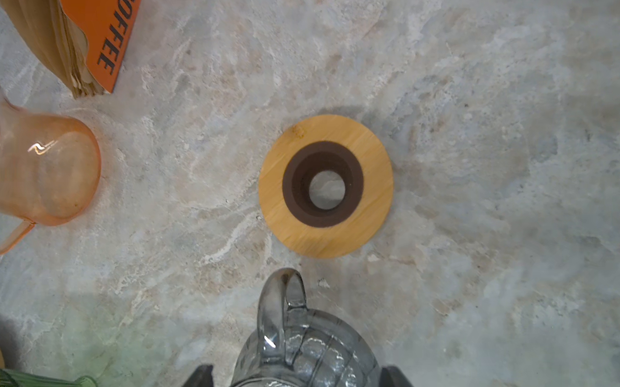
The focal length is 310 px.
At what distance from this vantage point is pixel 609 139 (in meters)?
0.220

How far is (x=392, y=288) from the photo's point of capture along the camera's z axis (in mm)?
232

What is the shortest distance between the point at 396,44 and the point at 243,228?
192 mm

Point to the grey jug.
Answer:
(309, 384)

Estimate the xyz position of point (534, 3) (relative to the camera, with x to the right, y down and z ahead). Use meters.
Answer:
(0.167, -0.133, 0.244)

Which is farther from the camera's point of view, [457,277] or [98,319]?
[98,319]

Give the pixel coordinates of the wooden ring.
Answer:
[326, 237]

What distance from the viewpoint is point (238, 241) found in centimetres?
26.3

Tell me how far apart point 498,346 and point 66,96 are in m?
0.458

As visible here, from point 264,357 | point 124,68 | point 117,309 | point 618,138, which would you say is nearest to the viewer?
point 264,357

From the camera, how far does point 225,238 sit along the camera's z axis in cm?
26.6

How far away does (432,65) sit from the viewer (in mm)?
253

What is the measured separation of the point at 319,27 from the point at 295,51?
28 mm

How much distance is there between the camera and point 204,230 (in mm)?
271

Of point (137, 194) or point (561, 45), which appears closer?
point (561, 45)

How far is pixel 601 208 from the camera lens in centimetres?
21.4

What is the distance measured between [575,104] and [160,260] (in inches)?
13.65

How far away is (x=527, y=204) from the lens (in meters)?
0.223

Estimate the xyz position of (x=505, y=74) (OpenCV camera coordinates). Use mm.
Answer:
(145, -82, 240)
